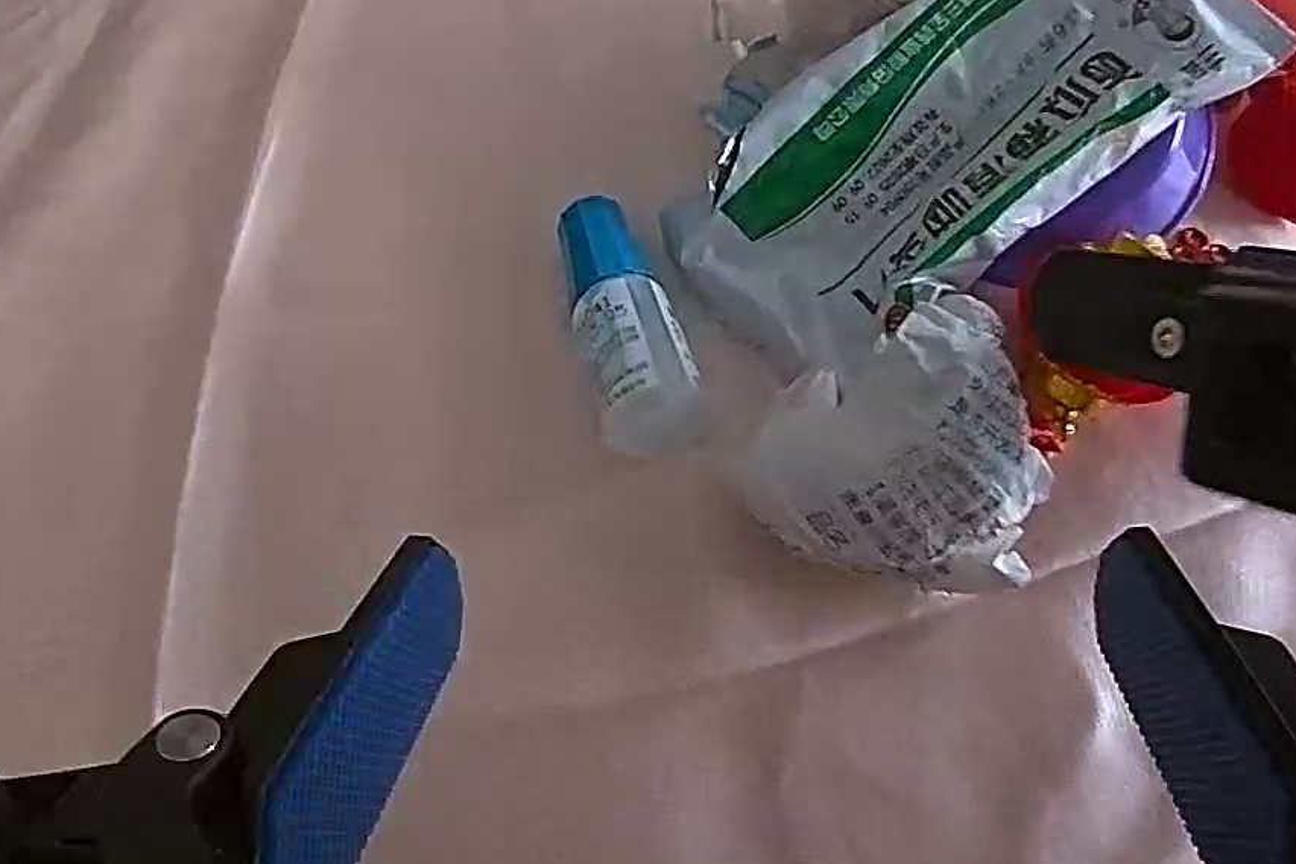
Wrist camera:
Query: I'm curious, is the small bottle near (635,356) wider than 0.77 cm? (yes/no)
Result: yes
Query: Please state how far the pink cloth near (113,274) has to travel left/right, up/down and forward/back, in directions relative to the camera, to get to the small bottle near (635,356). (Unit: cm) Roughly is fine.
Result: 14 right, 2 down and 3 back
